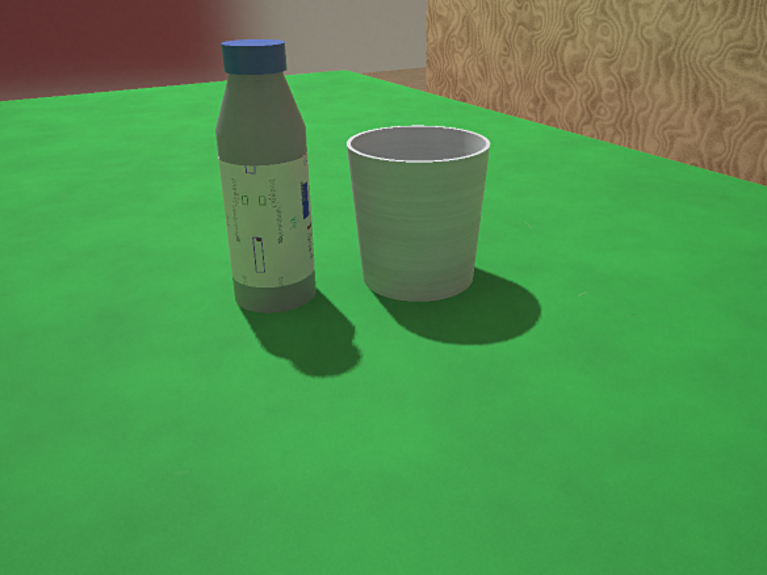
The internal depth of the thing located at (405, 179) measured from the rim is 2.8 inches.
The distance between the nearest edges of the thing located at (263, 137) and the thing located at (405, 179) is 0.9 inches.
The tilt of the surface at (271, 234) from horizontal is 90°.
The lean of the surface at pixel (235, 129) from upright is 19°.
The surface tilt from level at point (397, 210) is 85°.
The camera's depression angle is 27°.
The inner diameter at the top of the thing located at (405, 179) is 2.9 inches.
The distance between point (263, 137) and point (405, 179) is 2.8 inches.
